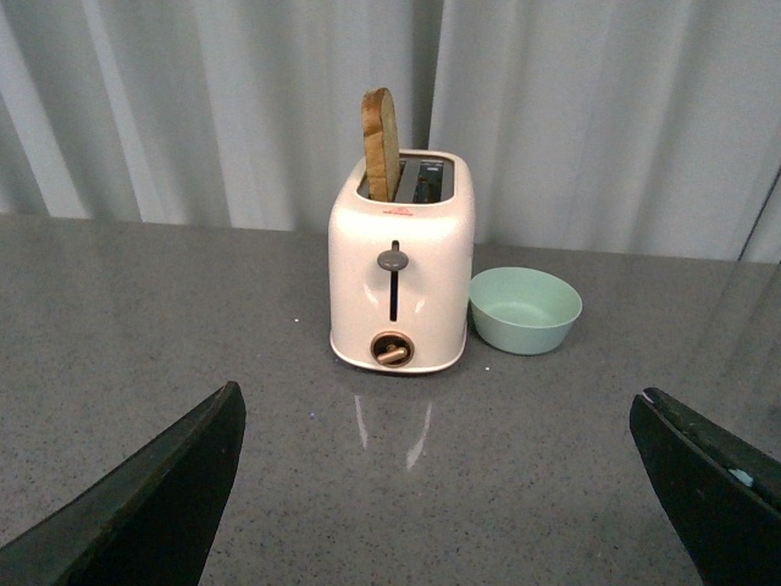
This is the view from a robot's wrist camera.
Scanning sideways across the image, starting from which edge, left or right, would the mint-green bowl near (525, 308) turn up sooner?
right
If this photo were rotated 180 degrees, would the mint-green bowl near (525, 308) end up left of centre?
yes
